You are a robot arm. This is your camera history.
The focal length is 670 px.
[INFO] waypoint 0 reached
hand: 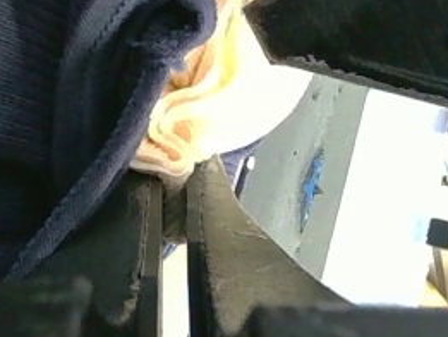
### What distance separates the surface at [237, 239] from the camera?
9.6 centimetres

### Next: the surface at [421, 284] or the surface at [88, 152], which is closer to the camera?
the surface at [88, 152]

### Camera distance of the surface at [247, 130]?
13.8 centimetres

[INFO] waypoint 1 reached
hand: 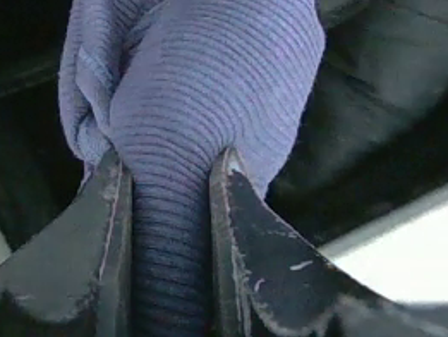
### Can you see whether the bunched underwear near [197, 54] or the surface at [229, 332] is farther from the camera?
the bunched underwear near [197, 54]

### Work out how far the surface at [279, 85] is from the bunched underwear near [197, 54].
1.9 centimetres

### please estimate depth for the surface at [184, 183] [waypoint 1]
12.6 centimetres

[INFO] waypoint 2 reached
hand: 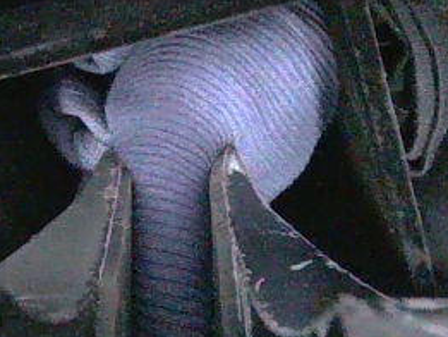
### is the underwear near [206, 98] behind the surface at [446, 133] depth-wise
no

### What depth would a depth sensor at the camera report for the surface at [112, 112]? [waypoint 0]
11.0 centimetres

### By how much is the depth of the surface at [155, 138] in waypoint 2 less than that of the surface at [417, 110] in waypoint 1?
10.1 centimetres

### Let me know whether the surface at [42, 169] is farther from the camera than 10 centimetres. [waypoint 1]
yes

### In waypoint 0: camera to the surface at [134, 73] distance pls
10.7 centimetres

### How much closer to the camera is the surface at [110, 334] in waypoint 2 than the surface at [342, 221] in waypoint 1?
14.6 centimetres

